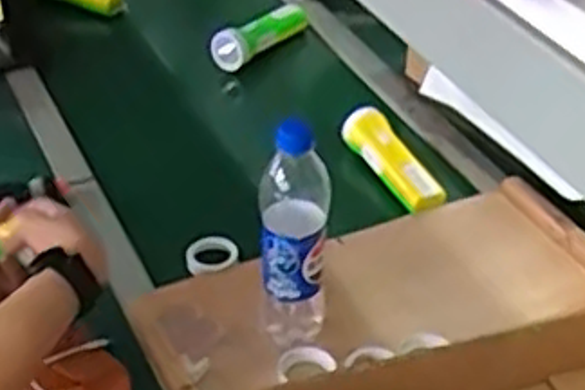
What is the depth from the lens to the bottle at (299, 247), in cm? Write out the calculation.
Opposite edges: (294, 117), (294, 348)
Actual size parallel to the image plane ≈ 20.9 cm
Size in pixels = 348 − 117 = 231 px
Focal length ≈ 1000 px
Depth = focal length × actual size ÷ size in pixels = 1000 × 20.9 ÷ 231 = 90.5 cm
